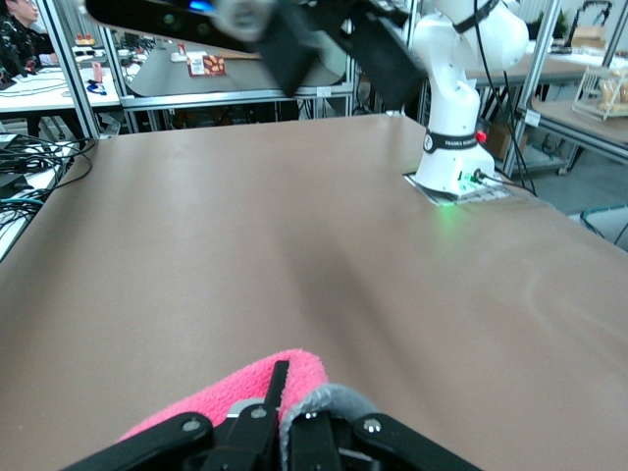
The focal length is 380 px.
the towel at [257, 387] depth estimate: 149 mm.
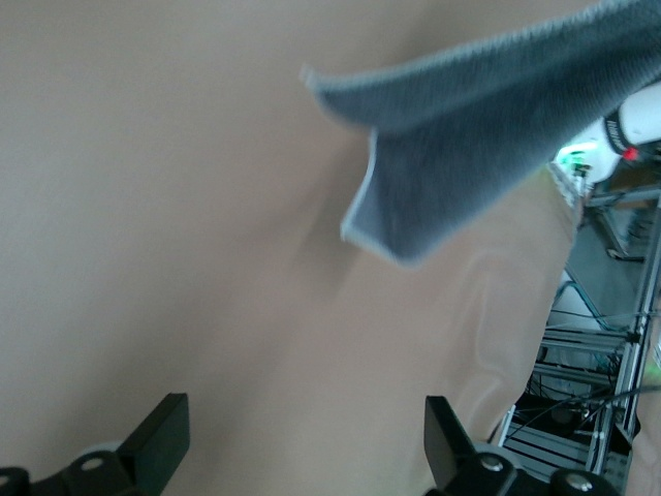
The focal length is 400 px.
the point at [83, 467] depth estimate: 102 mm.
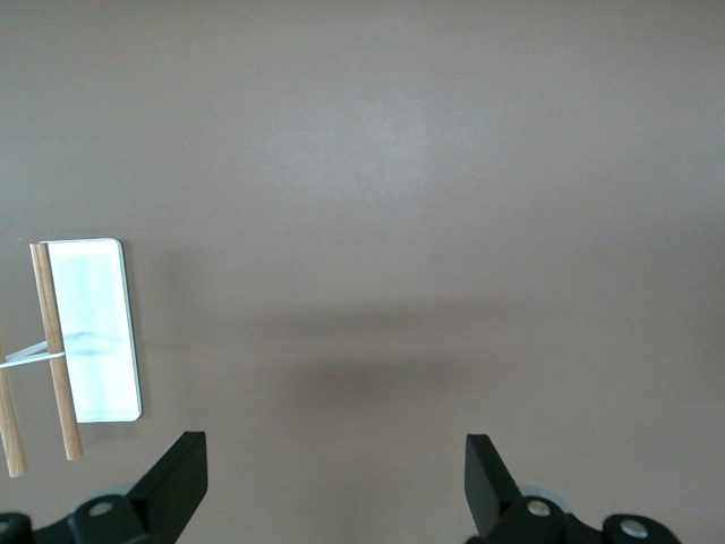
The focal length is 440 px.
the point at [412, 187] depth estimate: 559 mm.
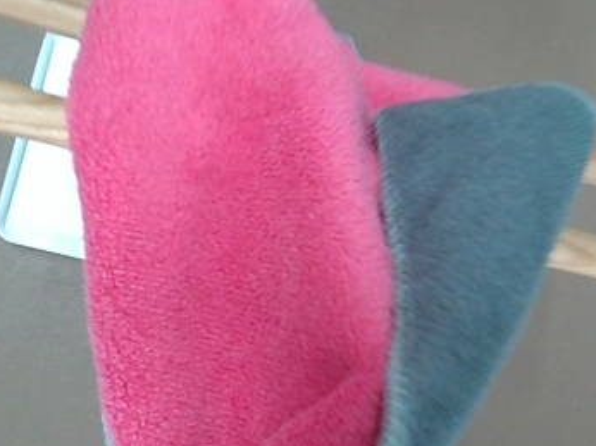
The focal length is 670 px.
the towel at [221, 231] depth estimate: 167 mm.
